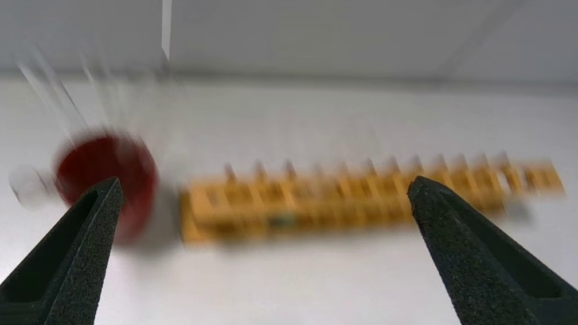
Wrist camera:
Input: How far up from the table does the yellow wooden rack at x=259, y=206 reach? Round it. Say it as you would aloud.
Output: Nine centimetres
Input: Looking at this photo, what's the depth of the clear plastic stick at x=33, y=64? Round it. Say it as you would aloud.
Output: Forty-two centimetres
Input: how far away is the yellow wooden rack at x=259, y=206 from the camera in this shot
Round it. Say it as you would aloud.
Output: Thirty-two centimetres
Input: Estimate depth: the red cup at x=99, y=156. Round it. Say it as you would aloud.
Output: Thirty-three centimetres
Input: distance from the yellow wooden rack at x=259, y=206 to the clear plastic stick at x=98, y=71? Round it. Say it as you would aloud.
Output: Twenty-eight centimetres
